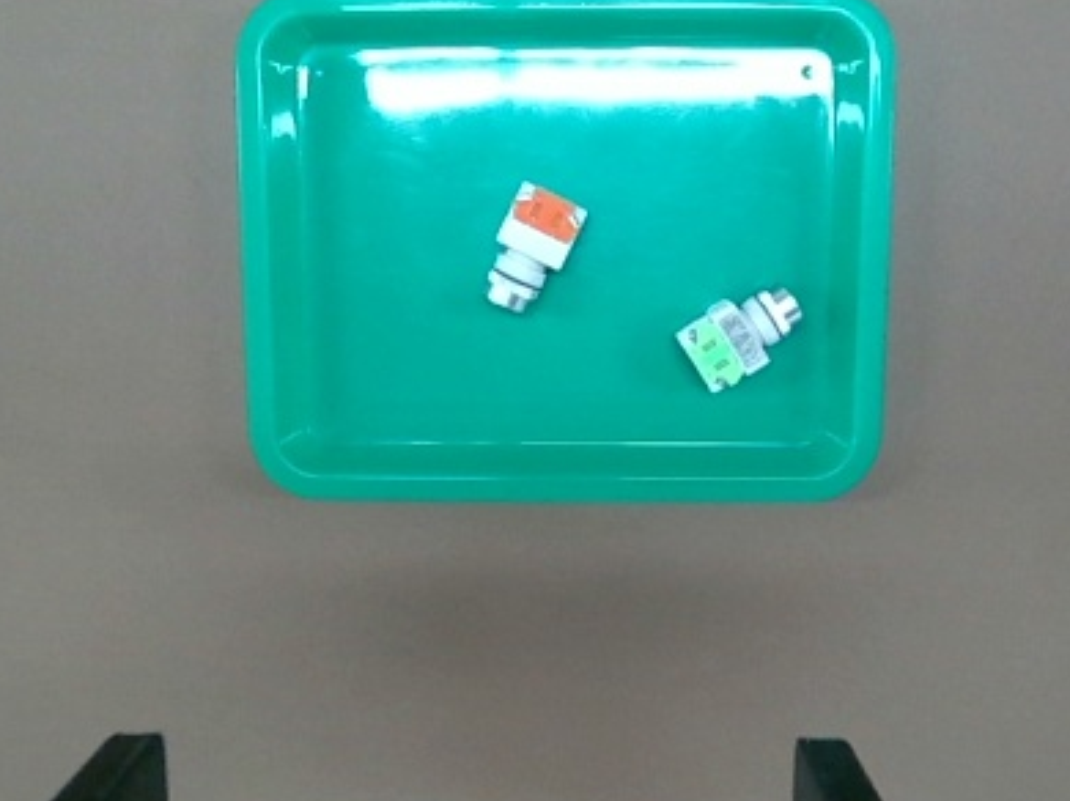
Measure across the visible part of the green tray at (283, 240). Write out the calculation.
True span ~ 33.0 cm
Edge pixels: (242, 244), (887, 244)
Apparent span = 887 - 242 = 645 px
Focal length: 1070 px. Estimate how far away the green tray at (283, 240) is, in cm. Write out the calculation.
Depth = focal length * true span / apparent span = 1070 * 33.0 / 645 = 54.7 cm
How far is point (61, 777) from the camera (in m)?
0.617
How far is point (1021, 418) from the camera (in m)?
0.579
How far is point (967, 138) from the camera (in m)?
0.561
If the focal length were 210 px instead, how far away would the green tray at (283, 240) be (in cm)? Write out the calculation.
Depth = focal length * true span / apparent span = 210 * 33.0 / 645 = 10.7 cm
